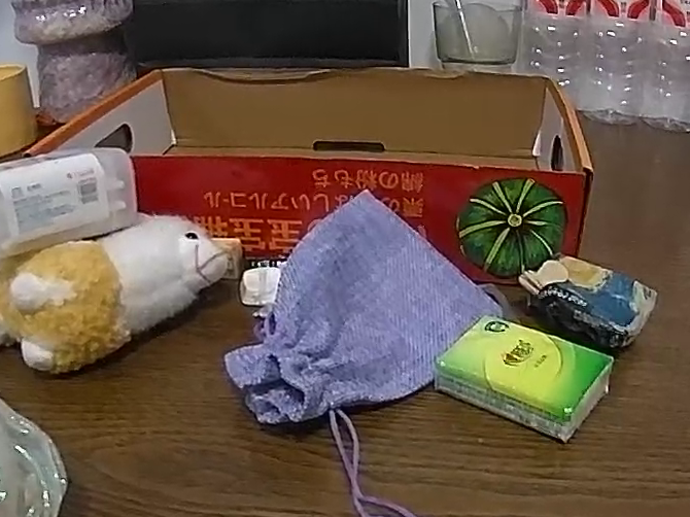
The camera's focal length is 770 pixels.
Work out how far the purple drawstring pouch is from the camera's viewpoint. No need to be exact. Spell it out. Thirty-five centimetres.
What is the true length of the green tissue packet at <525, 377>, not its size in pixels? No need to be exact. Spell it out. Seven centimetres.
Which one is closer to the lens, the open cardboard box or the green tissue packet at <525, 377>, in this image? The green tissue packet.
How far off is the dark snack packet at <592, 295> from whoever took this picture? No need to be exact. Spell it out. Thirty-seven centimetres.
